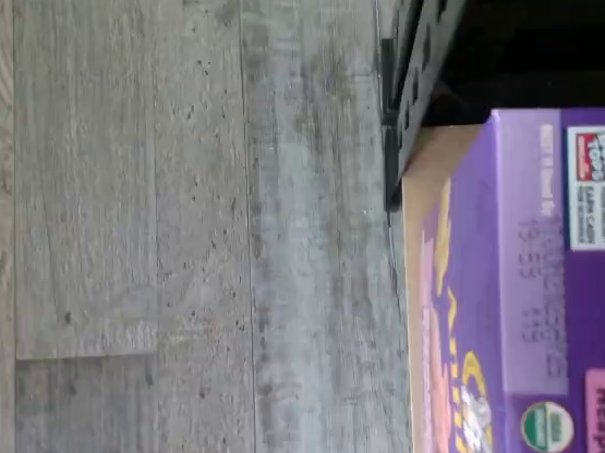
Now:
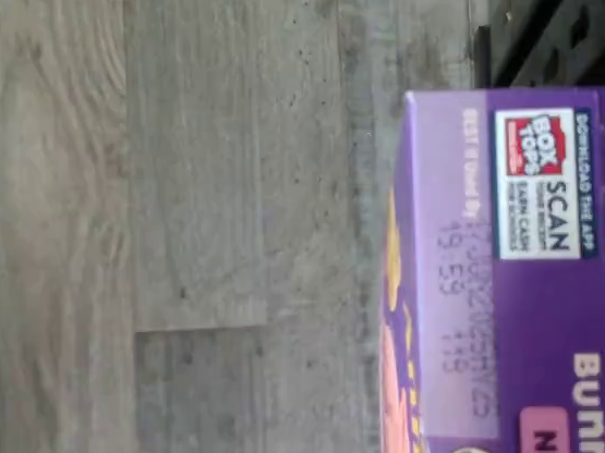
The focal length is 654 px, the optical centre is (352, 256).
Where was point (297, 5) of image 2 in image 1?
[196, 13]
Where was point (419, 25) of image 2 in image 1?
[325, 36]
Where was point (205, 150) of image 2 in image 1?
[95, 165]
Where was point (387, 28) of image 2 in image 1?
[291, 38]
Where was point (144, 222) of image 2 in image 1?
[28, 241]
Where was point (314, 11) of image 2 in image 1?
[215, 19]
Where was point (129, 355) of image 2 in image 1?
[8, 384]
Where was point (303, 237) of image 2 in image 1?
[199, 258]
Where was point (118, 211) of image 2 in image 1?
[0, 229]
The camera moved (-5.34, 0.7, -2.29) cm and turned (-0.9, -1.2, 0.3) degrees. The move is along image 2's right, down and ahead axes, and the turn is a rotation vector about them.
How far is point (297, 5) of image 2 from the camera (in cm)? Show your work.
Match in image 1: (196, 13)
Lens distortion: small
Corrected for the turn = (196, 13) rotated by (0.9, 1.2, -0.3) degrees = (208, 3)
Parallax in x = 208 − 297 = -89 px
Pixels from centre = 208 − 352 = -144 px
Depth = (focal length × move right − pixels from centre × move ahead) ÷ parallax = (654 × (-5.34) − (-144) × (-2.29)) ÷ (-89) = (-3492.36 − 329.76) ÷ (-89) = -3822.12 ÷ (-89) = 42.9 cm
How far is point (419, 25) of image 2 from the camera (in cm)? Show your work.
Match in image 1: (325, 36)
Lens distortion: small
Corrected for the turn = (325, 36) rotated by (0.9, 1.2, -0.3) degrees = (337, 25)
Parallax in x = 337 − 419 = -82 px
Pixels from centre = 337 − 352 = -15 px
Depth = (focal length × move right − pixels from centre × move ahead) ÷ parallax = (654 × (-5.34) − (-15) × (-2.29)) ÷ (-82) = (-3492.36 − 34.35) ÷ (-82) = -3526.71 ÷ (-82) = 43.0 cm
